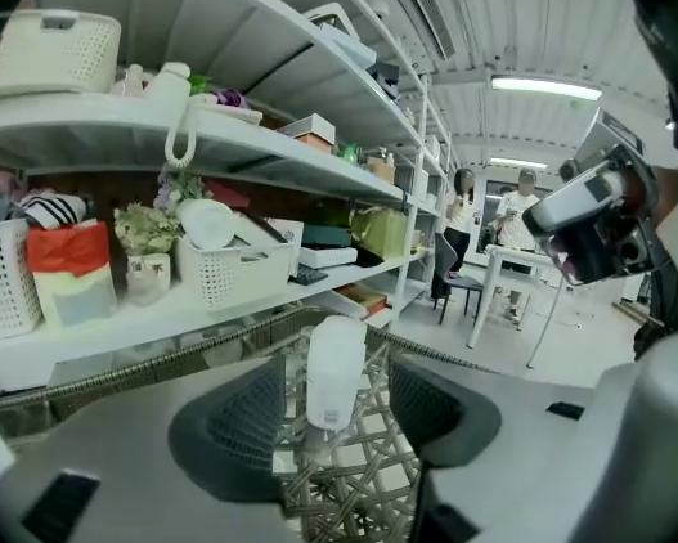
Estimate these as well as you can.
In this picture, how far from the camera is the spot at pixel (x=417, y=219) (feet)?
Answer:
7.1 ft
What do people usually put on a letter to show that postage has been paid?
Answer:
A postage stamp
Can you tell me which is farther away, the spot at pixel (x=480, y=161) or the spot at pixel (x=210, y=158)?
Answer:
The spot at pixel (x=480, y=161)
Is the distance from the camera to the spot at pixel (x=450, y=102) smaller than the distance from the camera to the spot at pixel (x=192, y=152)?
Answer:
Nope
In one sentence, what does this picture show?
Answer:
A wide-angle view from a robot gripper shows a white object between its dark jaws above a woven basket, with cluttered white shelves on the left and two people standing near a white table in the background.
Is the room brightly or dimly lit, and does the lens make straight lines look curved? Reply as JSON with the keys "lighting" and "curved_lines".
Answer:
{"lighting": "bright", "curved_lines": true}
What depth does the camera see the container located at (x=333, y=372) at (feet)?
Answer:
0.5 ft
